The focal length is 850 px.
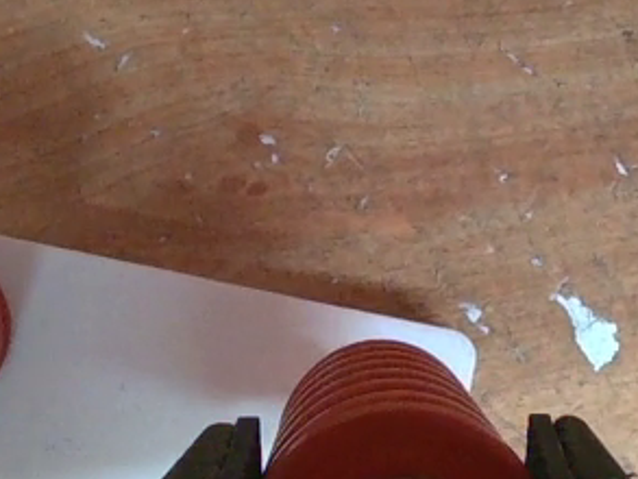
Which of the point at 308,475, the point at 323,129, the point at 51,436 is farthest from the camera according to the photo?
the point at 323,129

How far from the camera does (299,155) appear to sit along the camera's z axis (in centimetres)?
18.0

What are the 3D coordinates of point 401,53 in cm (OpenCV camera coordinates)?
(1.8, -4.1, 18.2)

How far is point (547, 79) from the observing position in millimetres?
183

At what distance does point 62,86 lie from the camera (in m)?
0.179

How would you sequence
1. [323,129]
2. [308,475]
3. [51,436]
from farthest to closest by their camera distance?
[323,129], [51,436], [308,475]

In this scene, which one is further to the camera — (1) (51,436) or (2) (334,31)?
(2) (334,31)

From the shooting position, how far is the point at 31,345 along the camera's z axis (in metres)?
0.161

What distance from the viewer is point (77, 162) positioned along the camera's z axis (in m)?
0.178

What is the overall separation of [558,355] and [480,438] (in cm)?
10.4

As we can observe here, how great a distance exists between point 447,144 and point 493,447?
0.356ft

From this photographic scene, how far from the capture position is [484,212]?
181 mm

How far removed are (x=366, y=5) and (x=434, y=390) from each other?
11.2 centimetres

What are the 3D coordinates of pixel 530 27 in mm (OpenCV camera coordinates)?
(47, -47, 184)

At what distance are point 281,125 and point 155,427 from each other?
0.065 meters

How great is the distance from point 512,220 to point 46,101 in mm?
101

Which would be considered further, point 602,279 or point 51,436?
point 602,279

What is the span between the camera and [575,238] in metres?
0.181

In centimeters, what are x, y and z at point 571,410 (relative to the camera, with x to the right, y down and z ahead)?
(5.3, 3.6, 17.8)

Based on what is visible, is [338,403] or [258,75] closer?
[338,403]

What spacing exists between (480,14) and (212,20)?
59 mm

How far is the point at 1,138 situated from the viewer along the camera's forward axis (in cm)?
17.8

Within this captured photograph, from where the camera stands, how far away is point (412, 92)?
0.597 feet
